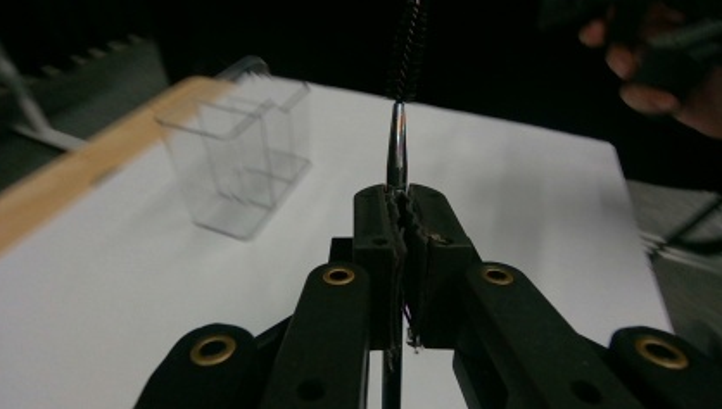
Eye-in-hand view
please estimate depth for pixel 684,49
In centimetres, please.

17.8 cm.

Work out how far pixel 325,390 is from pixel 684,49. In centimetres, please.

22.8 cm.

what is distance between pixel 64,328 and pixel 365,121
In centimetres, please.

35.6 cm.

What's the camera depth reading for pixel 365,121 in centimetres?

47.2 cm.

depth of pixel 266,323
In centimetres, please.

26.1 cm.

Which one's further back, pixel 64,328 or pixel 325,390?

Pixel 64,328.

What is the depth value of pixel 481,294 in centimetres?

6.7 cm.

